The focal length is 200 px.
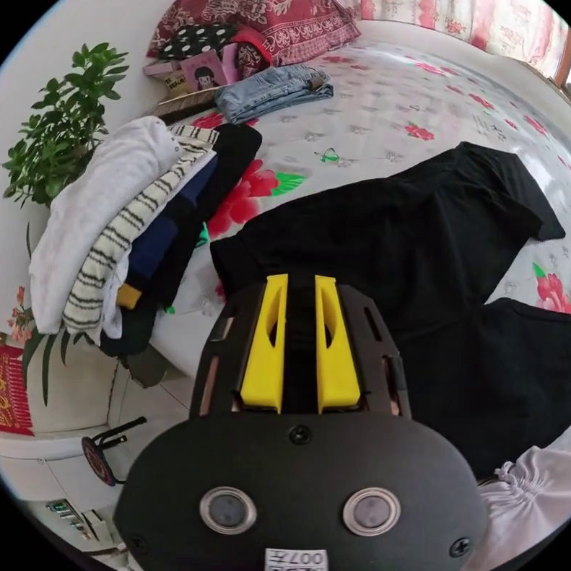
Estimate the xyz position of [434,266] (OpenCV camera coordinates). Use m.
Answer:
(0.222, -0.027, 0.250)

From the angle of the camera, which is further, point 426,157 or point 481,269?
point 426,157

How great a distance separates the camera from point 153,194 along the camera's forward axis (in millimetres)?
226

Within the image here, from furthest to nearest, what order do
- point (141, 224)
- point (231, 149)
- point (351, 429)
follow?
point (231, 149)
point (141, 224)
point (351, 429)

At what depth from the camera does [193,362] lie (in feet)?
1.009

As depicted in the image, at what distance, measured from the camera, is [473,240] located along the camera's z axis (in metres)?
0.253

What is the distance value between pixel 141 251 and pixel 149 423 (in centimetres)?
166.3

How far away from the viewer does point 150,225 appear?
254mm

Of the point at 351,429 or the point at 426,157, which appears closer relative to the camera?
the point at 351,429

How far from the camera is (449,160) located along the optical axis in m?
0.292

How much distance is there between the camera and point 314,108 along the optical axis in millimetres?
463

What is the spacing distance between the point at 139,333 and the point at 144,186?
23.0 centimetres

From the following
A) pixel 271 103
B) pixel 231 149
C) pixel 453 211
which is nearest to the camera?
pixel 453 211

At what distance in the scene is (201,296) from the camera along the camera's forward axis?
33.4cm

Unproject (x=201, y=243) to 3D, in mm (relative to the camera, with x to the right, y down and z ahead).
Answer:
(-161, -78, 367)

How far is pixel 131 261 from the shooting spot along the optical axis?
0.782 ft

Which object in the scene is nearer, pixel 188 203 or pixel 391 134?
pixel 188 203

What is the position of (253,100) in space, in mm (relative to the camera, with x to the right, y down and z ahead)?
(-106, -532, 440)

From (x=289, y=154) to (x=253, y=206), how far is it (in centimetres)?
16.4

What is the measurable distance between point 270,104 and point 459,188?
55.3 centimetres

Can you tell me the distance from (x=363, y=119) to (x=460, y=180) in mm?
317

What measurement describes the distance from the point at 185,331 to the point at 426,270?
1.302 ft

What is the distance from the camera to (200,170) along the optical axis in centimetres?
29.0
